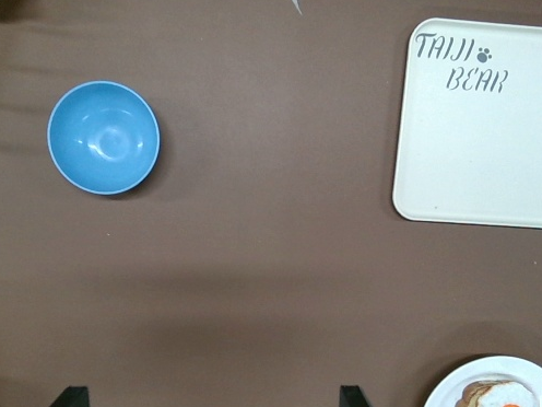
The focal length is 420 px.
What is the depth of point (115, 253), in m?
0.581
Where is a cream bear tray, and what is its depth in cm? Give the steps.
Position in the image: (493, 152)
Opposite edges: (490, 223), (502, 25)
Apparent span = √((502 − 490)² + (223 − 25)²) = 198 px
True span ≈ 26.6 cm
Distance from the camera = focal length × true span ÷ apparent span = 420 × 26.6 ÷ 198 = 56.4 cm
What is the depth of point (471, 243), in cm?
59.7
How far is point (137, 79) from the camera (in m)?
0.553
